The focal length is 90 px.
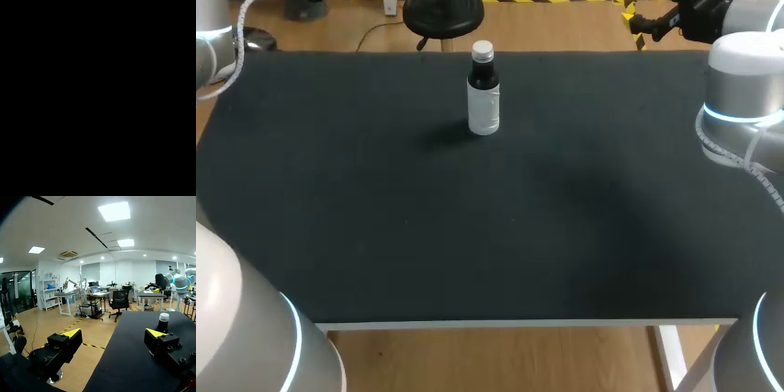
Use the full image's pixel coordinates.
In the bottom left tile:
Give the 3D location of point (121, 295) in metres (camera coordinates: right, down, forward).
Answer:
(0.675, 0.029, 2.435)

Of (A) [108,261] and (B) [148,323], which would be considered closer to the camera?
(B) [148,323]

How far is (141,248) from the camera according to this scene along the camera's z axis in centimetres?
310.5

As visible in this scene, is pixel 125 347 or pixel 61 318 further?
pixel 61 318

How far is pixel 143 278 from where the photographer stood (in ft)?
14.19

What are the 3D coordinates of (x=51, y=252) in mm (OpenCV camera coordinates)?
(-2182, -1863, 3178)

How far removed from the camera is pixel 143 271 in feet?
14.03

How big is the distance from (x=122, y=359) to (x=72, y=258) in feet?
17.66

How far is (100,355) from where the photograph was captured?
3.884ft

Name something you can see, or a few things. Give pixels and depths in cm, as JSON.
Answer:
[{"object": "bottle", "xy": [162, 324], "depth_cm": 23.9}]

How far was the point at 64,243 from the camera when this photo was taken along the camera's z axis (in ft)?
8.59

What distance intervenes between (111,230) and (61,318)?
320.5 cm

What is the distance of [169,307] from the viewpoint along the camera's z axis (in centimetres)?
275.4

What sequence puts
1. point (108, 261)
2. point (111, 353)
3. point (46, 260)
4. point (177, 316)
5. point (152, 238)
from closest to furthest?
point (111, 353) < point (177, 316) < point (152, 238) < point (46, 260) < point (108, 261)

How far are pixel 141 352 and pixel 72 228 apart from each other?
264.9cm

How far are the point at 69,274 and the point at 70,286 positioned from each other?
1.56m

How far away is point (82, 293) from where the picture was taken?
3026 mm

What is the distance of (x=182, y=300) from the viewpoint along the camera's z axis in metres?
3.12
